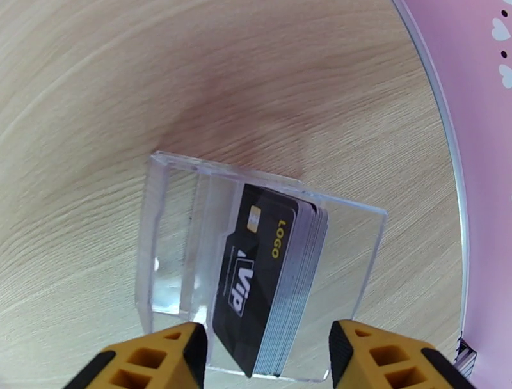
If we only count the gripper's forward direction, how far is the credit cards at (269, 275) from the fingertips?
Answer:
around 1.0 in
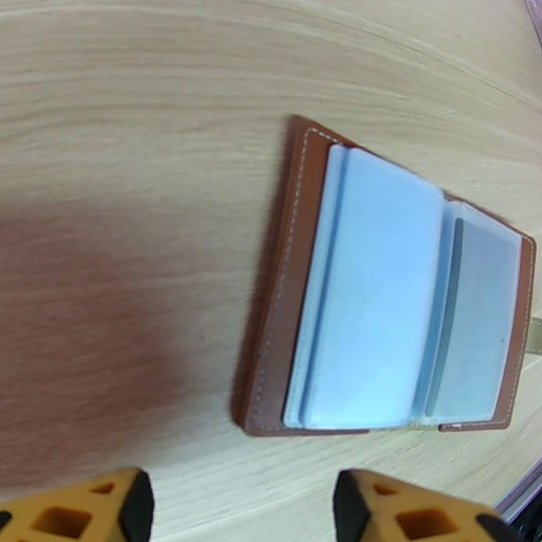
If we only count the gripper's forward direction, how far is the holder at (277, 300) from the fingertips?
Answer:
around 2.1 in
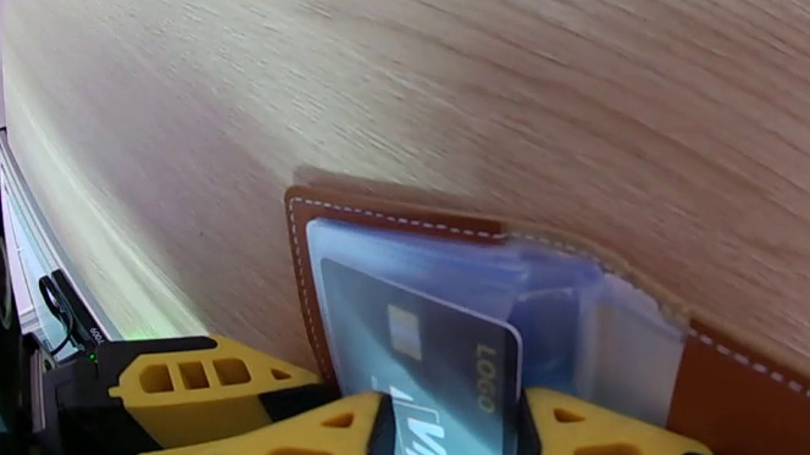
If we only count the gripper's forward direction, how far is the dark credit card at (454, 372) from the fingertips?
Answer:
around 0.3 in
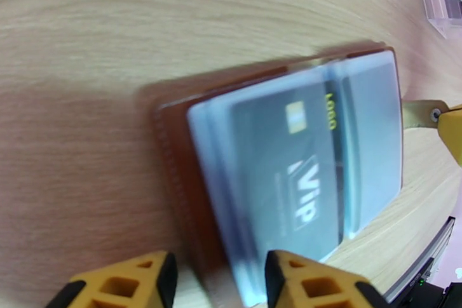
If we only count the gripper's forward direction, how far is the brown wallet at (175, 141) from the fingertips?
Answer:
around 0.6 in
